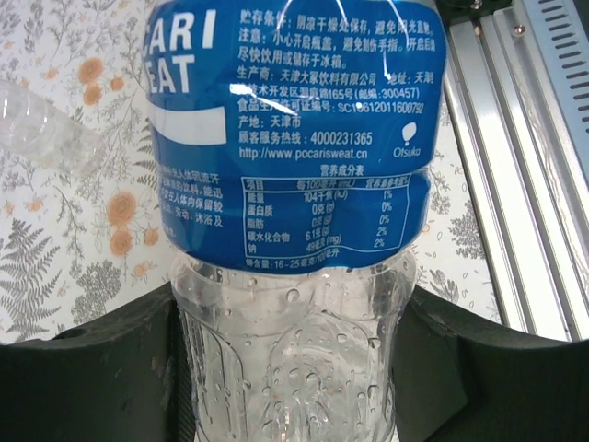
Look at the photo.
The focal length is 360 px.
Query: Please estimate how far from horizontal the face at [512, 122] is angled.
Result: 0°
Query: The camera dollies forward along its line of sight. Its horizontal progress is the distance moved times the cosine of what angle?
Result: 70°
